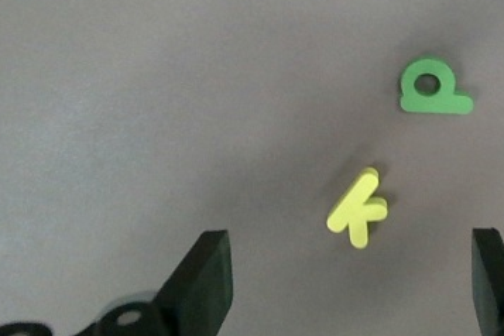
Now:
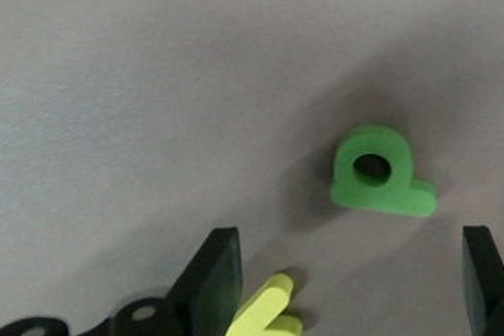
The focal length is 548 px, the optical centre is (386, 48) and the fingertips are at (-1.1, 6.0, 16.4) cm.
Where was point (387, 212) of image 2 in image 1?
[441, 112]
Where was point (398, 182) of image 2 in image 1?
[446, 91]
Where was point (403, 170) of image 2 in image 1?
[448, 82]
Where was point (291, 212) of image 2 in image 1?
[373, 122]
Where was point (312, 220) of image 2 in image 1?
[389, 125]
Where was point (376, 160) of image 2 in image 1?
[430, 77]
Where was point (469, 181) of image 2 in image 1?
[494, 87]
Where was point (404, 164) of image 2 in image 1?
[448, 78]
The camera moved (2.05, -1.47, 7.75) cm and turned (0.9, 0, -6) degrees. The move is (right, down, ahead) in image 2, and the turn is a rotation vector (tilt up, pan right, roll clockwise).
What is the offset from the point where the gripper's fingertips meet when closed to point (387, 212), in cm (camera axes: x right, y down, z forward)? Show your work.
Same point in image 1: (441, 112)
Lens distortion: small
Corrected for the turn = (441, 112) rotated by (-0.9, 0, 6) degrees = (434, 126)
Disparity in y = 126 − 212 = -86 px
Pixels from centre = 126 − 48 = 78 px
Depth = (focal length × move down − pixels from centre × move ahead) ÷ disparity = (548 × (-1.47) − 78 × 7.75) ÷ (-86) = (-805.56 − 604.5) ÷ (-86) = -1410.06 ÷ (-86) = 16.4 cm
Right of the camera = (x − centre x) × depth ÷ focal length = (387 − 386) × 16.4 ÷ 548 = 0.0 cm
Down from the camera = (y − centre y) × depth ÷ focal length = (212 − 48) × 16.4 ÷ 548 = 4.9 cm
From the fingertips = (right, down, depth) − fingertips = (0.0, 4.9, 16.4) − (-1.1, 6.0, 16.4) = (1.1, -1.1, 0.0) cm
Between the fingers? maybe
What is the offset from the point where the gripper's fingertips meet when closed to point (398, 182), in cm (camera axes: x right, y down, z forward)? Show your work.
Same point in image 1: (446, 91)
Lens distortion: small
Corrected for the turn = (446, 91) rotated by (-0.9, 0, 6) degrees = (441, 106)
Disparity in y = 106 − 182 = -76 px
Pixels from centre = 106 − 48 = 58 px
Depth = (focal length × move down − pixels from centre × move ahead) ÷ disparity = (548 × (-1.47) − 58 × 7.75) ÷ (-76) = (-805.56 − 449.5) ÷ (-76) = -1255.06 ÷ (-76) = 16.5 cm
Right of the camera = (x − centre x) × depth ÷ focal length = (398 − 386) × 16.5 ÷ 548 = 0.4 cm
Down from the camera = (y − centre y) × depth ÷ focal length = (182 − 48) × 16.5 ÷ 548 = 4.0 cm
From the fingertips = (right, down, depth) − fingertips = (0.4, 4.0, 16.5) − (-1.1, 6.0, 16.4) = (1.5, -2.0, 0.1) cm
Between the fingers? no
